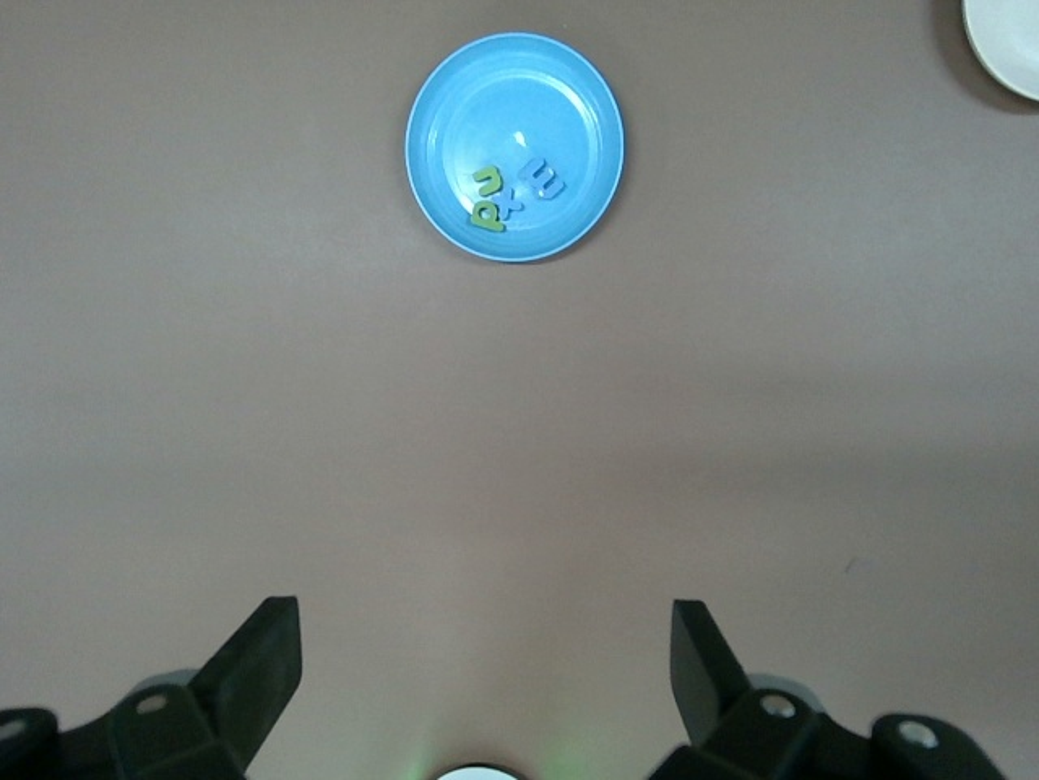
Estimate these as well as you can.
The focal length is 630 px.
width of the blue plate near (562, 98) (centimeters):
20
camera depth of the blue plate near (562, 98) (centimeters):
57
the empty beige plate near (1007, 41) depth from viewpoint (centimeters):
54
